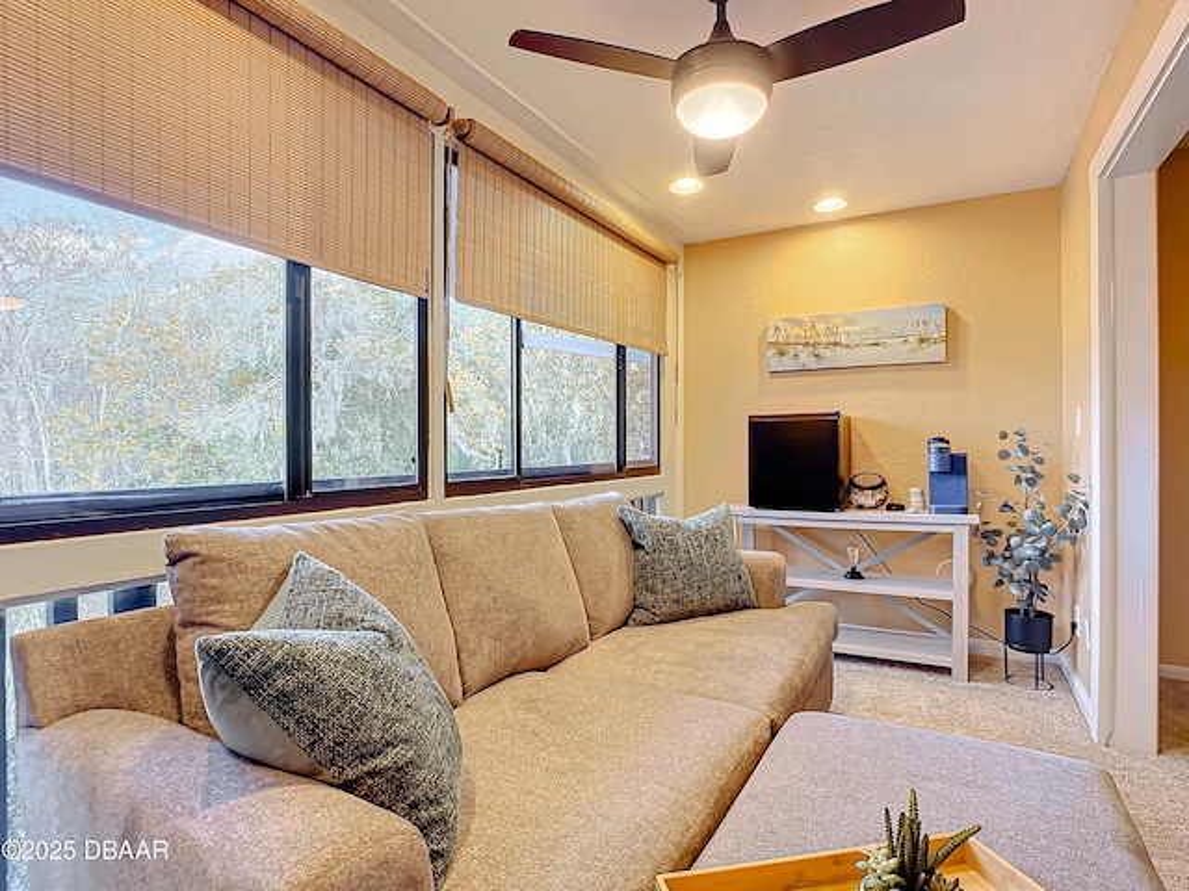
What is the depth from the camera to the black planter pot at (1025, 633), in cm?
295.3
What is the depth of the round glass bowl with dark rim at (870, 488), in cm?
373.6
